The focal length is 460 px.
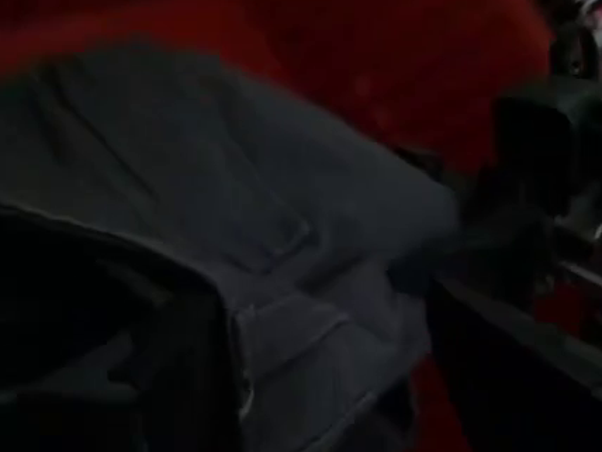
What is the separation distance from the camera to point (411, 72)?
1.278 feet

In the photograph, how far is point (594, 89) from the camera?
0.231 meters

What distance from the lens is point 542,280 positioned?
0.230 meters

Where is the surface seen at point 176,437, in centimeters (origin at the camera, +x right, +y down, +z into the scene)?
(-2.0, 3.4, 7.3)

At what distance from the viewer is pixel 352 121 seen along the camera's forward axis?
43.9cm

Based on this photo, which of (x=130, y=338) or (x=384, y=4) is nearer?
(x=130, y=338)

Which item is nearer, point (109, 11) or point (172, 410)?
point (172, 410)

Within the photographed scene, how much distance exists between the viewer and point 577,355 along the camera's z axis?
0.228 ft

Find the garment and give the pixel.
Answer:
(189, 172)

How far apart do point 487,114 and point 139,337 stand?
0.371m

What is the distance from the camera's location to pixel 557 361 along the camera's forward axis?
67mm

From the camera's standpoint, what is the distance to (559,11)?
2156 millimetres

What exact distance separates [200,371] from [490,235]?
0.584 feet

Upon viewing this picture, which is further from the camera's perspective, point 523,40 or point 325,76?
point 325,76

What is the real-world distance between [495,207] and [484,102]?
162 mm

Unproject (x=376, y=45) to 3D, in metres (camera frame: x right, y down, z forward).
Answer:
(0.065, -0.156, 0.392)

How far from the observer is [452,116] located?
0.393 m

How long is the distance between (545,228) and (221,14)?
0.315 meters
